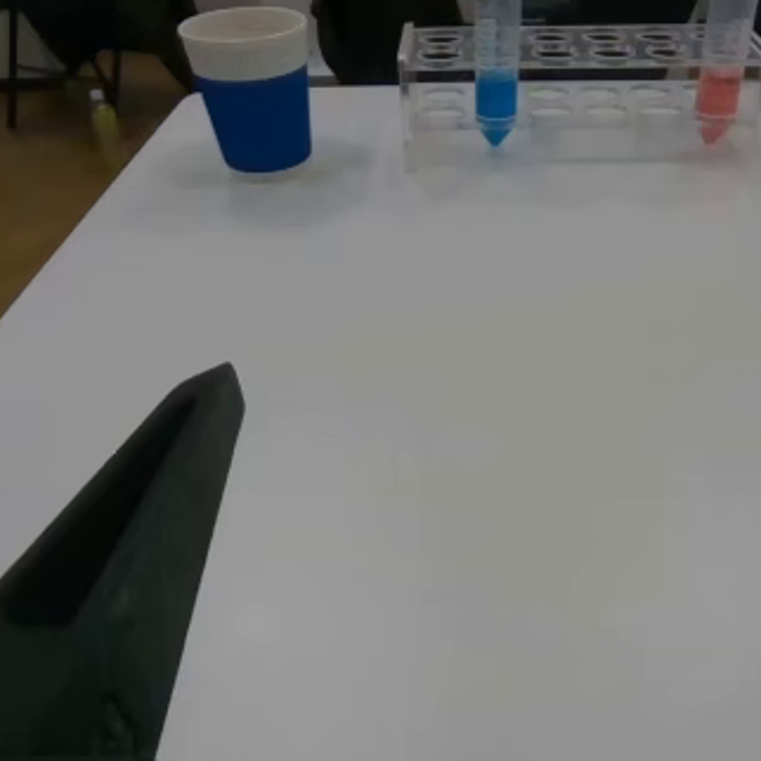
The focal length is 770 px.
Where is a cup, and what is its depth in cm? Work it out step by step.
Position in the image: (244, 43)
Opposite edges: (201, 92), (307, 89)
Size in pixels = √((307 − 201)² + (92 − 89)²) = 106 px
True size ≈ 6.4 cm
Depth = focal length × true size / size in pixels = 770 × 6.4 / 106 = 46.5 cm
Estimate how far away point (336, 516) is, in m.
0.288
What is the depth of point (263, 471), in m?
0.306
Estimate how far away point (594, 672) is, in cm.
23.9
